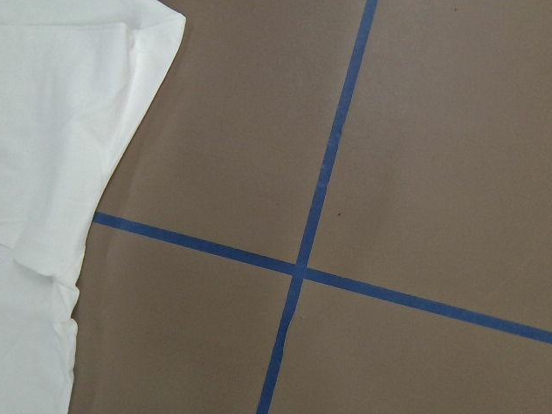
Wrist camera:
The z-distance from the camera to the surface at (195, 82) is 36.6 centimeters.
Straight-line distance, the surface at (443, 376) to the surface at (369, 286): 9.7 centimeters.
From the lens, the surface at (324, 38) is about 36.6 centimeters away.
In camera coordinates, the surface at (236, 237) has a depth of 35.3 centimeters.
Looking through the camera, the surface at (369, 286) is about 34.7 centimeters away.
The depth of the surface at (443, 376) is 34.0 centimeters.
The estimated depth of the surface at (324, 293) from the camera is 34.8 centimeters.
